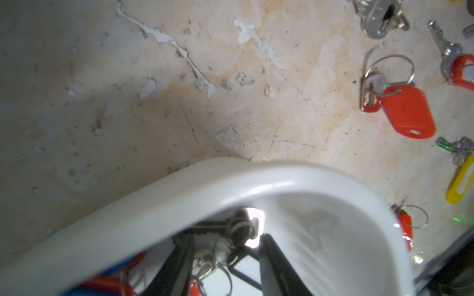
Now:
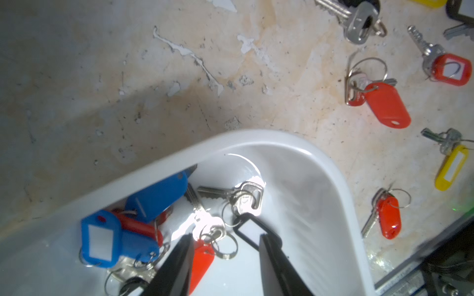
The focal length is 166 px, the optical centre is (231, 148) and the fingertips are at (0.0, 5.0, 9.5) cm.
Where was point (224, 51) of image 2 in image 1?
[217, 39]
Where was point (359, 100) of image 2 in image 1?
[375, 105]
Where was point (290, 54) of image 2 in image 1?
[298, 48]
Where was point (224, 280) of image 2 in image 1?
out of view
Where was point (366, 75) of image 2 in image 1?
[384, 76]
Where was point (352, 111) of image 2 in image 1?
[367, 118]
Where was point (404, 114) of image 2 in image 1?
[429, 124]
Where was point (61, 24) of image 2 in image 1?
out of view
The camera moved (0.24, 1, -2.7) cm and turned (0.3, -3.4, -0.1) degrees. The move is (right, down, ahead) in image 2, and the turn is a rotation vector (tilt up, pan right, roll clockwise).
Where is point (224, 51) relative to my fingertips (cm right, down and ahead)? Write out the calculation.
In image 1: (217, 39)
Lens distortion: small
Without the rotation = (217, 39) rotated by (-0.3, 3.4, 0.1) degrees = (227, 41)
Disparity in y = 41 - 51 = -10 px
Pixels from centre = 41 - 148 = -107 px
Depth = (focal length · move down - pixels from centre · move ahead) / disparity = (166 · 1 - (-107) · (-2.7)) / (-10) = (166 - 288.9) / (-10) = -122.9 / (-10) = 12.3 cm
Right of the camera ≈ -0.5 cm
Down from the camera ≈ -6.8 cm
From the fingertips = (right, down, depth) - fingertips = (-0.5, -6.8, 12.3) - (0.0, 5.0, 9.5) = (-0.5, -11.8, 2.8) cm
Between the fingers? no
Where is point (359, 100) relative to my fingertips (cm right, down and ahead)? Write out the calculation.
In image 1: (375, 105)
Lens distortion: small
Without the rotation = (375, 105) rotated by (-0.3, 3.4, 0.1) degrees = (393, 104)
Disparity in x = 393 - 359 = 34 px
Pixels from centre = 393 - 231 = 162 px
Depth = (focal length · move right - pixels from centre · move ahead) / disparity = (166 · 0.24 - 162 · (-2.7)) / 34 = (39.84 - (-437.4)) / 34 = 477.24 / 34 = 14.0 cm
Right of the camera ≈ 10.9 cm
Down from the camera ≈ -3.8 cm
From the fingertips = (right, down, depth) - fingertips = (10.9, -3.8, 14.0) - (0.0, 5.0, 9.5) = (10.9, -8.8, 4.5) cm
Between the fingers? no
